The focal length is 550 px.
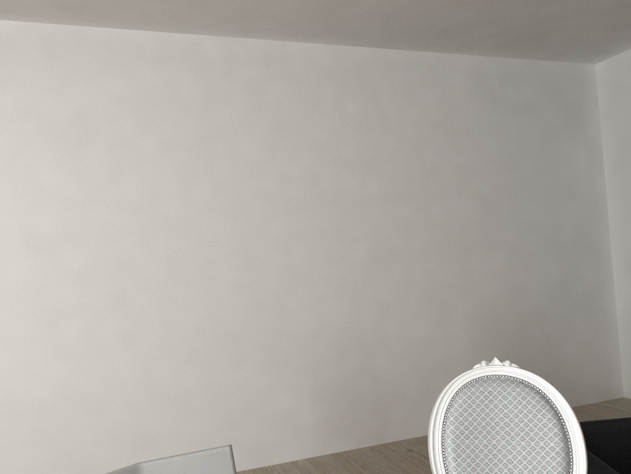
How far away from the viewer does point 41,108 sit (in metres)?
2.72

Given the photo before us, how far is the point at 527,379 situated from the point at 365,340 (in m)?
1.91

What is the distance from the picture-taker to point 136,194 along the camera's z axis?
2839 millimetres

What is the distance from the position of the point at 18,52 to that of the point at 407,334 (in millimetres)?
2593

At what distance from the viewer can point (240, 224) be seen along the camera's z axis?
3012 mm

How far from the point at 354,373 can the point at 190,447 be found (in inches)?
38.7

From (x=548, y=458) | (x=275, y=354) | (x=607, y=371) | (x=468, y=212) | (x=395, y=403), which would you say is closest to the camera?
(x=548, y=458)

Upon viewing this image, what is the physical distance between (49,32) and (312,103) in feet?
4.63

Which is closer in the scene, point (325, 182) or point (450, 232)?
point (325, 182)

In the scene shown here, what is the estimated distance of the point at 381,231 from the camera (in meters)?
3.29

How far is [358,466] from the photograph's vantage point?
2.89m

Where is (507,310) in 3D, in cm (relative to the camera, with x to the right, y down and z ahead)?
(125, 48, 356)

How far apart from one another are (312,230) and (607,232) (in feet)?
7.27

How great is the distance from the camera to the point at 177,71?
2.95m

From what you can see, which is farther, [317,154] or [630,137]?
[630,137]

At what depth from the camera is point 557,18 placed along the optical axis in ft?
10.1

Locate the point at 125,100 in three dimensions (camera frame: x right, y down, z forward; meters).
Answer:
(-0.99, -0.71, 2.85)

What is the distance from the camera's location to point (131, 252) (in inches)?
111

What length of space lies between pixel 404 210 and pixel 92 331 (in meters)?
1.89

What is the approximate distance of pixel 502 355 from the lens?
3529 mm

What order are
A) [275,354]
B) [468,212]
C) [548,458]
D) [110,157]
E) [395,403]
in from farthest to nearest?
[468,212] > [395,403] > [275,354] > [110,157] > [548,458]

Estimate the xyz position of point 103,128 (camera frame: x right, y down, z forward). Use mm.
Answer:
(-1087, -555, 2807)

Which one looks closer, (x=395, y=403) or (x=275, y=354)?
(x=275, y=354)
